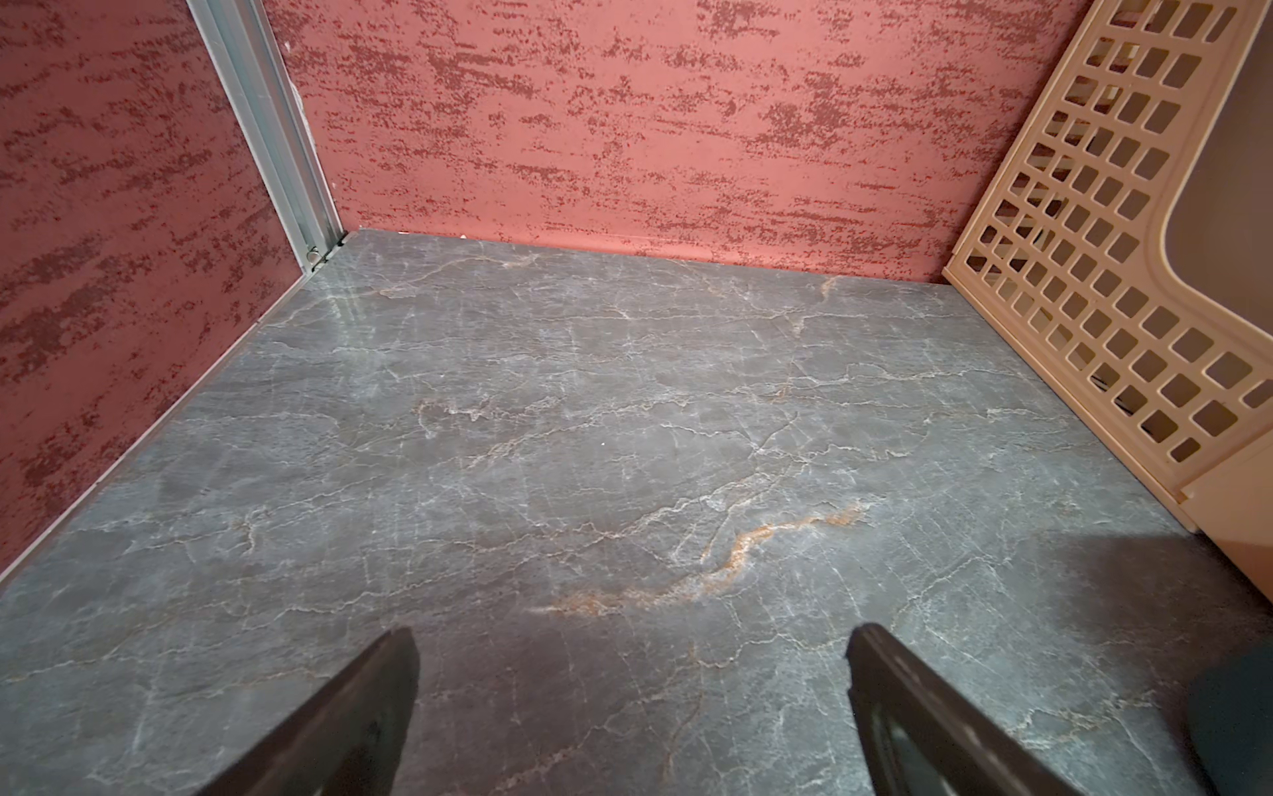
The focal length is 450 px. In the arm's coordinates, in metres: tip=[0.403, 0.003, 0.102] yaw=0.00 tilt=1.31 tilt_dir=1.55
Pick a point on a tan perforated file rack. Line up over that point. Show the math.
Tan perforated file rack: pixel (1160, 366)
Spot straight below the gripper: (607, 759)
Offset right in the picture ~ 0.327 m
Offset up in the picture ~ 0.177 m
Picture right, in the arm's axes = (cos(yaw), sin(yaw)) = (cos(0.00), sin(0.00)) = (1.000, 0.000)
Picture up, in the arm's axes = (-sin(yaw), cos(yaw)) = (0.000, 1.000)
Move = offset right * picture right + offset up * picture up = 0.327 * (1.000, 0.000) + 0.177 * (0.000, 1.000) = (0.327, 0.177) m
Goal = tip + move = (0.403, 0.003) + (0.327, 0.177) = (0.730, 0.180) m
Distance to move = sqrt(0.327**2 + 0.177**2) = 0.372 m
Lined up before the move (within 0.02 m)? 0.372 >= 0.02, so no
